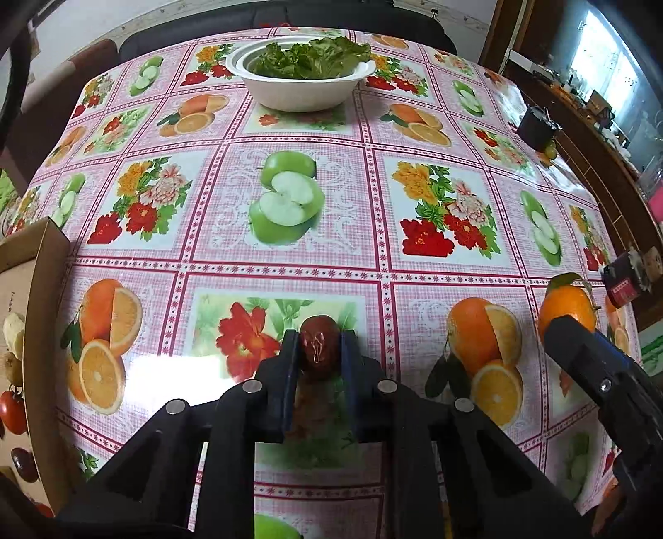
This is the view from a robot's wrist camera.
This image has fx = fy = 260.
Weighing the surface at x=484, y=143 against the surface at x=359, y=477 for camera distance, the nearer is the surface at x=359, y=477.
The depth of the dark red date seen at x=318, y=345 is 11.2 centimetres.
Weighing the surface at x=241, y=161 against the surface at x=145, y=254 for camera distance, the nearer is the surface at x=145, y=254.
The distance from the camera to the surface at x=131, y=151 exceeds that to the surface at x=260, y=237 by 3.7 centimetres.
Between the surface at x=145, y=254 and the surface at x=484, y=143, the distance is 35.9 centimetres.
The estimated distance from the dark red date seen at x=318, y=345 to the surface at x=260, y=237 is 7.7 centimetres.
